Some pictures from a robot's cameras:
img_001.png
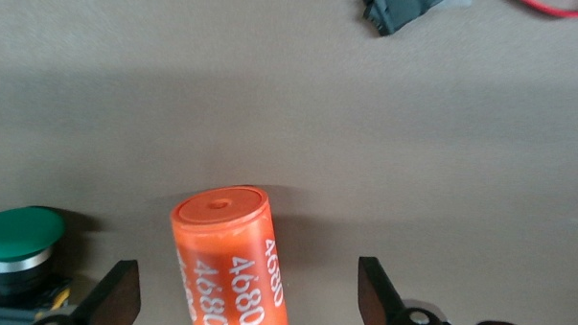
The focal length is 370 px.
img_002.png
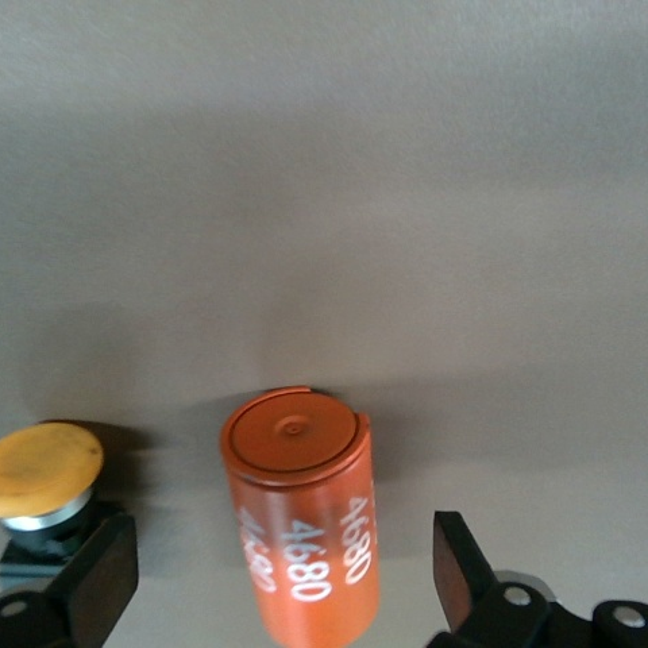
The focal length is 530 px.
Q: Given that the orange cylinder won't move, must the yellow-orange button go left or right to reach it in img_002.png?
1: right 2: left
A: 1
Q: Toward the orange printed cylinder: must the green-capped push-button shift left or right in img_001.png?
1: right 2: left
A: 1
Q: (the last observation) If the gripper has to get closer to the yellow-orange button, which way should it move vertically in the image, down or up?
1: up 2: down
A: 1
